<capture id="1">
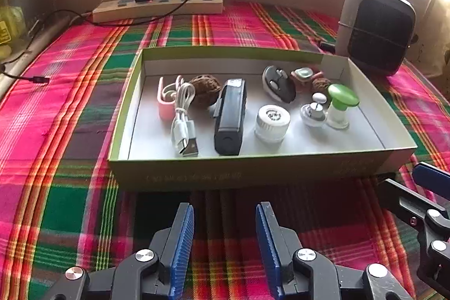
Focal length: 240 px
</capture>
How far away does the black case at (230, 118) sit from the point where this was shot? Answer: 17.1 centimeters
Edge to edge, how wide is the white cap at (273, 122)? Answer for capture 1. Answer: 2.7 centimeters
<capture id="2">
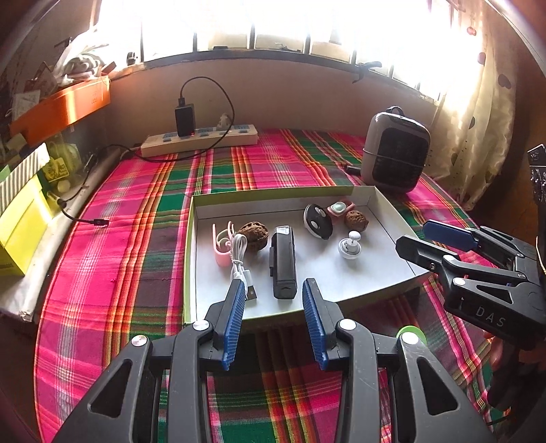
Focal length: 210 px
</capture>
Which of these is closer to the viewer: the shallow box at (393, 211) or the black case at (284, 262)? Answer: the black case
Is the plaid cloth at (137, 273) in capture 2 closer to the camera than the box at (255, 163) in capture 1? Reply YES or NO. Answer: NO
